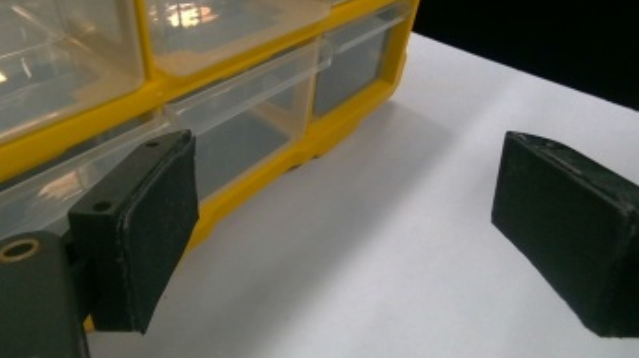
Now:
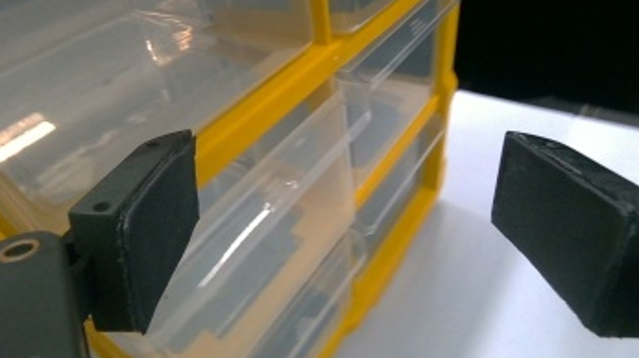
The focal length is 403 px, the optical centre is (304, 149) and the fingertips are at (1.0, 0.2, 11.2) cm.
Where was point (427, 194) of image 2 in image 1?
[383, 86]
